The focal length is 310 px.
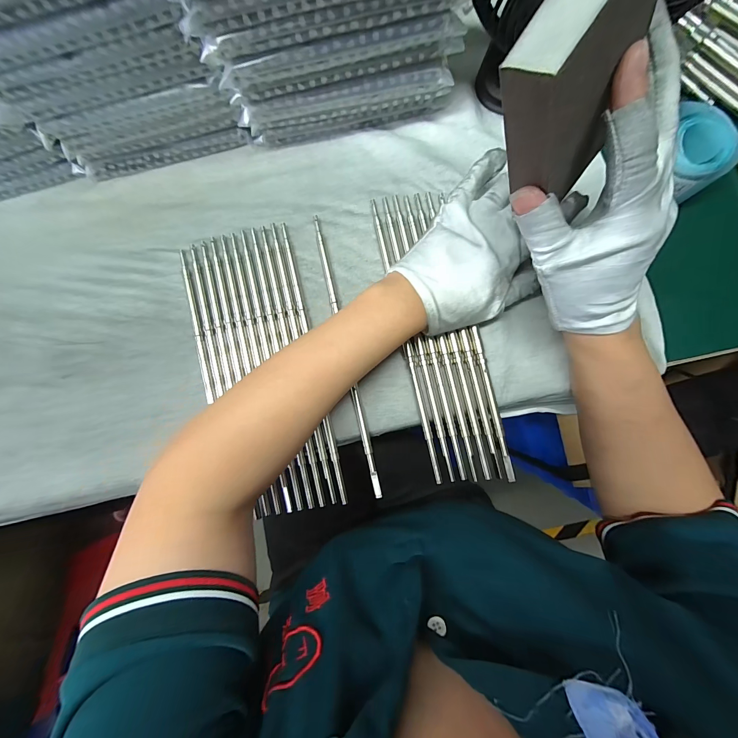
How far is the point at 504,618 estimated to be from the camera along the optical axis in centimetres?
17.4

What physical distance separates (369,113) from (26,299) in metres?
0.384

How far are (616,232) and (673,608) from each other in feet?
0.676

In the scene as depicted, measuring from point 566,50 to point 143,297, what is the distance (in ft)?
1.142

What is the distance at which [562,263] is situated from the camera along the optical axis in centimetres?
18.6

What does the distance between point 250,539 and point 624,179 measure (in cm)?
29.8

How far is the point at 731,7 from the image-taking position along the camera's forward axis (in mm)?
275

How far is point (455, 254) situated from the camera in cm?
23.9

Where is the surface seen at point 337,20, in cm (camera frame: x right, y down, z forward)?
(-2.2, -23.7, 21.2)

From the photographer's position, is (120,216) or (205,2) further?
(120,216)

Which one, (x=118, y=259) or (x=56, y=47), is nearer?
(x=56, y=47)

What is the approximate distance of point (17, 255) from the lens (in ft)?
1.025

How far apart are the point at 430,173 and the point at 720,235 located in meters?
0.287

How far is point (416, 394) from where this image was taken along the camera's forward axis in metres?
0.274

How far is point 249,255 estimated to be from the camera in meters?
0.298

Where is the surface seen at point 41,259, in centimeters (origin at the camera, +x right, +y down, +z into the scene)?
(-32.5, -10.8, 30.9)

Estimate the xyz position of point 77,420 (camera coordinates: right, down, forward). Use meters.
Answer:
(-0.293, 0.052, 0.313)

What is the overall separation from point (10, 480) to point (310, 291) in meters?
0.338

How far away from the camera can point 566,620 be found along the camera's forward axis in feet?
0.529

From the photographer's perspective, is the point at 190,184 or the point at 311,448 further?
the point at 190,184

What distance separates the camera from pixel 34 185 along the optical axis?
0.319m

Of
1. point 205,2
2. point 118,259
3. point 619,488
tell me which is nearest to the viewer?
point 205,2

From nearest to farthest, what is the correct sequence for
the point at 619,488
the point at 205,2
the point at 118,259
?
the point at 205,2
the point at 619,488
the point at 118,259
